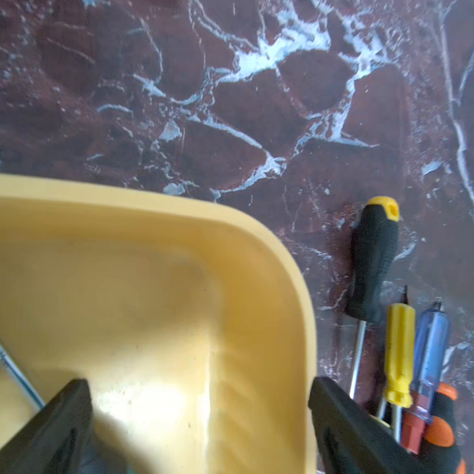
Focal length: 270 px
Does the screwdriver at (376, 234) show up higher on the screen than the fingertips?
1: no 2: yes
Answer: 2
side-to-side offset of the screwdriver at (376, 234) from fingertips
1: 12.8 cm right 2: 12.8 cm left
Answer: 1
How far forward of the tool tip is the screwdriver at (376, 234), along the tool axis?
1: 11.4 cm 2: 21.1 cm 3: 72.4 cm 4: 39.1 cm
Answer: 1
